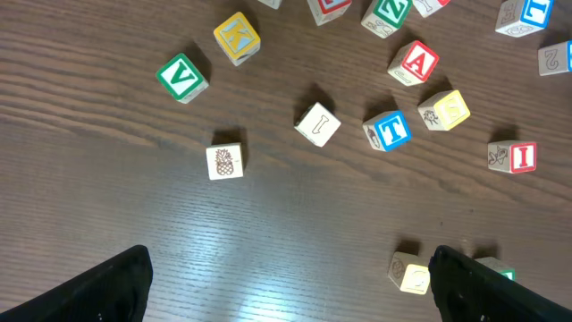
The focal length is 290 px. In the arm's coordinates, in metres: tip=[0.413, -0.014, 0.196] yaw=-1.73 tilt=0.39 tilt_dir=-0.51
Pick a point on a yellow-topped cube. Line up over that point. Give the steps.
Yellow-topped cube: pixel (237, 37)
Spot straight below the gripper: (259, 176)
Offset right in the picture ≈ -0.020 m
Offset up in the picture ≈ 0.126 m
Picture right, in the arm's axes = (cos(yaw), sin(yaw)) = (cos(-1.73), sin(-1.73)) = (-0.159, -0.987)
Picture up, in the arm's axes = (-sin(yaw), cos(yaw)) = (0.987, -0.159)
Move = offset right × picture right + offset up × picture up = -0.020 × (-0.159, -0.987) + 0.126 × (0.987, -0.159) = (0.128, 0.000) m
Target = tip + move = (0.413, -0.014) + (0.128, 0.000) = (0.541, -0.014) m
Distance to move = √(0.128² + 0.000²) = 0.128 m
Already lined up (within 0.02 m)? 0.128 ≥ 0.02, so no
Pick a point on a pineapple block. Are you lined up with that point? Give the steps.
Pineapple block: pixel (225, 153)
Spot straight below the gripper: (259, 176)
Offset right in the picture ≈ -0.031 m
Offset up in the picture ≈ 0.025 m
Picture right, in the arm's axes = (cos(yaw), sin(yaw)) = (cos(-1.73), sin(-1.73)) = (-0.159, -0.987)
Picture up, in the arm's axes = (-sin(yaw), cos(yaw)) = (0.987, -0.159)
Move = offset right × picture right + offset up × picture up = -0.031 × (-0.159, -0.987) + 0.025 × (0.987, -0.159) = (0.030, 0.027) m
Target = tip + move = (0.413, -0.014) + (0.030, 0.027) = (0.443, 0.013) m
Distance to move = √(0.030² + 0.027²) = 0.040 m
Lined up (within 0.02 m)? 0.040 ≥ 0.02, so no
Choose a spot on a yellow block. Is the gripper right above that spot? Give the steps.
Yellow block: pixel (451, 110)
Spot straight below the gripper: (259, 176)
Offset right in the picture ≈ 0.185 m
Offset up in the picture ≈ 0.067 m
Picture right, in the arm's axes = (cos(yaw), sin(yaw)) = (cos(-1.73), sin(-1.73)) = (-0.159, -0.987)
Picture up, in the arm's axes = (-sin(yaw), cos(yaw)) = (0.987, -0.159)
Move = offset right × picture right + offset up × picture up = 0.185 × (-0.159, -0.987) + 0.067 × (0.987, -0.159) = (0.037, -0.193) m
Target = tip + move = (0.413, -0.014) + (0.037, -0.193) = (0.450, -0.207) m
Distance to move = √(0.037² + (-0.193)²) = 0.197 m
Lined up (within 0.02 m)? 0.197 ≥ 0.02, so no
